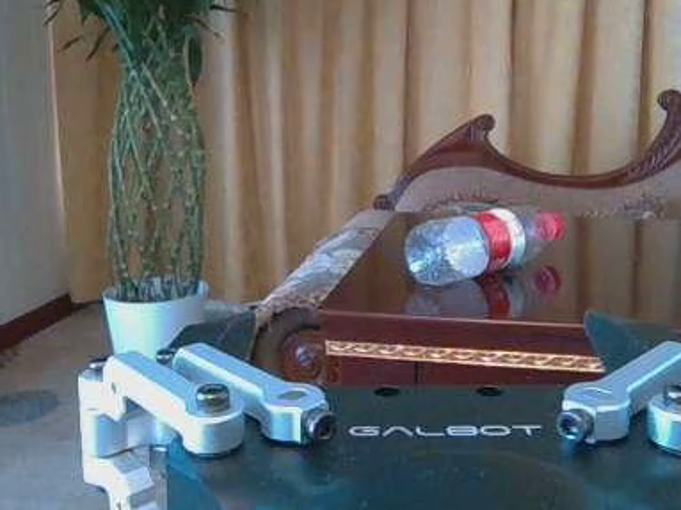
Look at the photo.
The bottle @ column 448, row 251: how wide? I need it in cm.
roughly 5.6 centimeters
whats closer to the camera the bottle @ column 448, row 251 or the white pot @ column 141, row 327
the bottle
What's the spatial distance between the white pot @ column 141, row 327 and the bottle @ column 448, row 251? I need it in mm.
roughly 1707 millimeters
